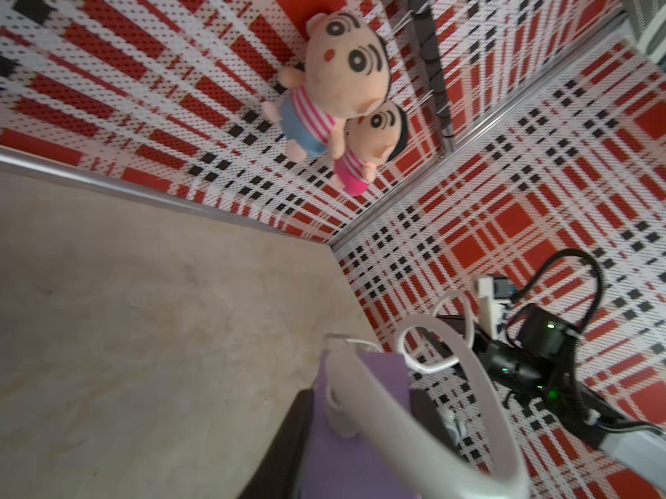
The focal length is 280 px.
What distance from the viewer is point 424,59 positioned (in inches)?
16.70

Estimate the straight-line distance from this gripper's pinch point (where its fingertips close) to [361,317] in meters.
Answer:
0.710

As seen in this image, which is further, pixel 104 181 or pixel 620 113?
pixel 620 113

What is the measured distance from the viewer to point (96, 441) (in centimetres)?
25.2

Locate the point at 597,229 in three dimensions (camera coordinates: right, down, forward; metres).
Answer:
(0.650, -0.045, 0.626)

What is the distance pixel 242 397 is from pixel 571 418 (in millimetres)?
437

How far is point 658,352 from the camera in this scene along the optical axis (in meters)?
0.555

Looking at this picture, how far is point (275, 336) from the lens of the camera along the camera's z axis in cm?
48.2

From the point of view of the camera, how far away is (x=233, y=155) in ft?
1.695

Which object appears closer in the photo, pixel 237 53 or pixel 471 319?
pixel 237 53

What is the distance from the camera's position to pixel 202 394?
0.337 m

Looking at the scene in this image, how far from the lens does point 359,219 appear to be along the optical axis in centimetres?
90.1

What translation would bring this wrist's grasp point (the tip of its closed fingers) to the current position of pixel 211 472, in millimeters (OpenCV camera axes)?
(-131, 162, 204)

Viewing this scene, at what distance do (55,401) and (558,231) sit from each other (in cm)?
91.6

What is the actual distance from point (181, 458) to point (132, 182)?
1.216 ft

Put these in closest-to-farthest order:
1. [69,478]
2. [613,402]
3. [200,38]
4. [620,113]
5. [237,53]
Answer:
[69,478] → [200,38] → [237,53] → [613,402] → [620,113]

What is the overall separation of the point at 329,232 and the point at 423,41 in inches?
21.99

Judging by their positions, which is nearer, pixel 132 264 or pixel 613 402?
pixel 132 264

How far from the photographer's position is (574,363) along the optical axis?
0.368 metres

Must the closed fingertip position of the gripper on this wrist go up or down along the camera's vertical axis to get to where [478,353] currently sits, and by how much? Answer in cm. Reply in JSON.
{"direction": "down", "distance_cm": 9.2}

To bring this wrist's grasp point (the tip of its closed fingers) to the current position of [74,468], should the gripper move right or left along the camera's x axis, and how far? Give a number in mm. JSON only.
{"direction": "left", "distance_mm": 204}

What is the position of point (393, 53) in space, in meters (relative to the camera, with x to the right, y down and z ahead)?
(0.101, -0.307, 0.456)

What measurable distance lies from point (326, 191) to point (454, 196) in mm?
382

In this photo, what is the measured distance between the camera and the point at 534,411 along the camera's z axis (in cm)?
65.9

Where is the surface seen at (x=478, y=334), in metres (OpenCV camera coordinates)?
(0.215, 0.117, 0.393)

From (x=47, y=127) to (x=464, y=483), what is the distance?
0.506 meters

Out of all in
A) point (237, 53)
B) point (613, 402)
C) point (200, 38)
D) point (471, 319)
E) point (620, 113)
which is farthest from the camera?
point (620, 113)
